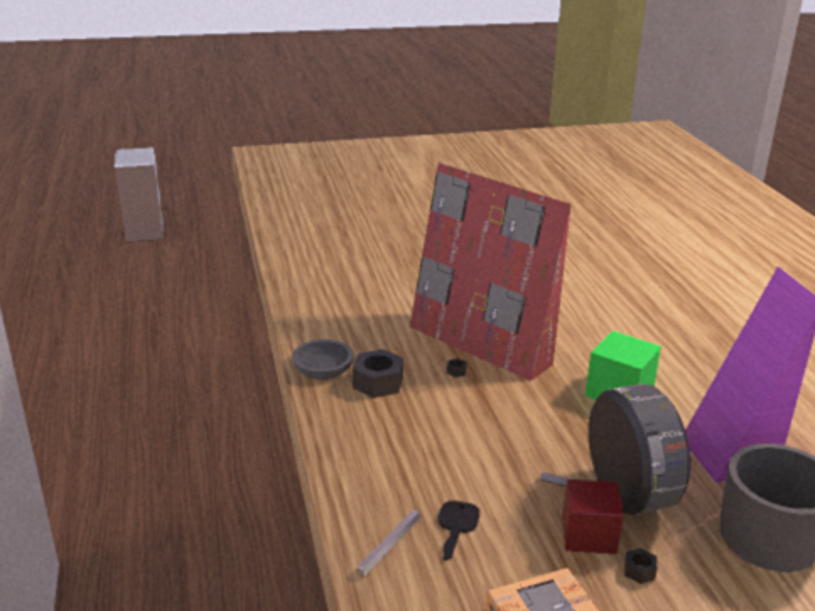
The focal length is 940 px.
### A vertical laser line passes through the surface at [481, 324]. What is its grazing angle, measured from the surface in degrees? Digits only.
13

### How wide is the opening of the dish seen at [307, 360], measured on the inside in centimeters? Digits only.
4.3

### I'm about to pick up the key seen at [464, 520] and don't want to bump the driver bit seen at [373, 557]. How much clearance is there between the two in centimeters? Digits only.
1.1

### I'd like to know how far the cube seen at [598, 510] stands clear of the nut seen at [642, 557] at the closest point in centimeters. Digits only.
0.8

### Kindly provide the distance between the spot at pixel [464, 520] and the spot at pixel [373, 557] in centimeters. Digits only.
7.2

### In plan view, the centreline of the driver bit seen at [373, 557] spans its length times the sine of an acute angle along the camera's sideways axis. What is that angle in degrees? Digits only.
33

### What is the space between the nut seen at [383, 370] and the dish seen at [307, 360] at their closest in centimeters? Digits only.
0.6

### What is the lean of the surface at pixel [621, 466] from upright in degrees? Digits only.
0

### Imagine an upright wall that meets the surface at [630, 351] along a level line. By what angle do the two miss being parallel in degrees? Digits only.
90

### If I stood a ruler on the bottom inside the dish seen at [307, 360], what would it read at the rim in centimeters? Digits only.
1.0

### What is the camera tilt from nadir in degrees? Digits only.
61

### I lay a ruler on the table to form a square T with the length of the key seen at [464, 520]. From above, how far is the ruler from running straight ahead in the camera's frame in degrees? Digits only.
75

